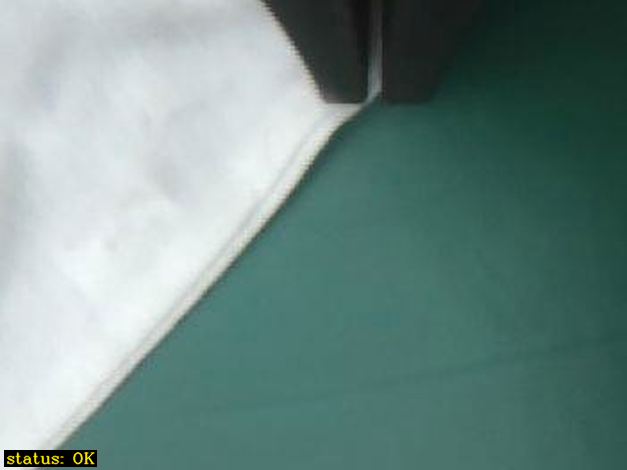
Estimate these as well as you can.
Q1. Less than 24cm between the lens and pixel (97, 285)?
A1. Yes

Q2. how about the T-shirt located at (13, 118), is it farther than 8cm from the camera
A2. Yes

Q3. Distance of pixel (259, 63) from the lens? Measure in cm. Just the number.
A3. 12.3

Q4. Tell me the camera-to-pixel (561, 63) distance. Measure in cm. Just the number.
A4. 11.6

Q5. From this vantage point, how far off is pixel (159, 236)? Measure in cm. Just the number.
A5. 13.0

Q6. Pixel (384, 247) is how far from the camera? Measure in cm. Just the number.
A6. 12.4

